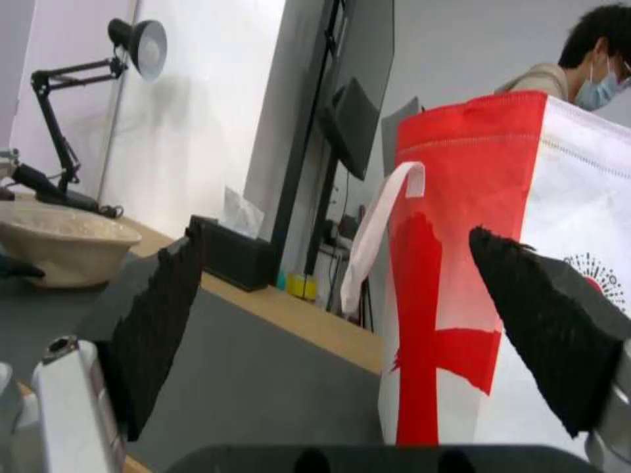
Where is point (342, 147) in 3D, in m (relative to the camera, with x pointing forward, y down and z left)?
(1.162, -0.237, -0.092)

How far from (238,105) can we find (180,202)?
1.006 ft

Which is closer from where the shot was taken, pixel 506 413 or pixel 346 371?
pixel 506 413

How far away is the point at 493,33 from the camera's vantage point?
8.497 ft

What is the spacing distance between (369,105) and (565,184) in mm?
1281

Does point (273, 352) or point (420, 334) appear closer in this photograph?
point (420, 334)

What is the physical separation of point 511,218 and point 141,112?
120.1cm

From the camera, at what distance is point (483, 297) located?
7.98 inches

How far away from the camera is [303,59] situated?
46.03 inches

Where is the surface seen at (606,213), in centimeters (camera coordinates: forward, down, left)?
(19.4, -0.9, -17.6)

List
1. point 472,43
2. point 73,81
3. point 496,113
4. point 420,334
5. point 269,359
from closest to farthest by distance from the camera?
point 496,113
point 420,334
point 269,359
point 73,81
point 472,43

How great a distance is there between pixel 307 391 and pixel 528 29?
302.8cm

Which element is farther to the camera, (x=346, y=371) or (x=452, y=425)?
(x=346, y=371)

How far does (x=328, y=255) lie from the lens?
7.052 feet

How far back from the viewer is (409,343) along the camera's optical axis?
0.237 meters

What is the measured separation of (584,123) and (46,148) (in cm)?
148.9

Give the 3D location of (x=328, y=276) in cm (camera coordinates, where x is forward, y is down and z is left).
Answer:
(221.3, 21.6, -7.5)

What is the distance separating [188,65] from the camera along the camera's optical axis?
1054mm

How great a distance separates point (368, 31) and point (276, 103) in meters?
0.367

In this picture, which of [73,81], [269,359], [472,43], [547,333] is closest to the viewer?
[547,333]

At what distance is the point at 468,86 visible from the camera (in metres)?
2.637

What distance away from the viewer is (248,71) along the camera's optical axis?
99.8 centimetres

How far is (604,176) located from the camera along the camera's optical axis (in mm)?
189
